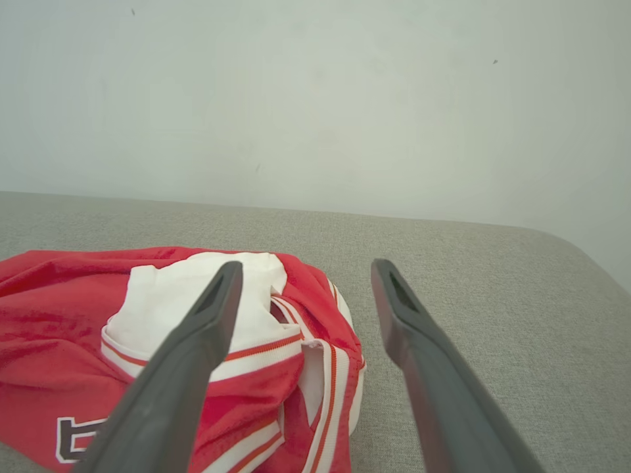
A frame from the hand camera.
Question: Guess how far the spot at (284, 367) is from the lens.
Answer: ~175 millimetres

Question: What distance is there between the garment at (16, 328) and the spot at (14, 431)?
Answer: ~68 millimetres

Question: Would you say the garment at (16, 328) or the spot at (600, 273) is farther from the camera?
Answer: the spot at (600, 273)

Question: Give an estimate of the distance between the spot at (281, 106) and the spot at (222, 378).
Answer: ~516 millimetres

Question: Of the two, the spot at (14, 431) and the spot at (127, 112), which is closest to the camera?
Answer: the spot at (14, 431)

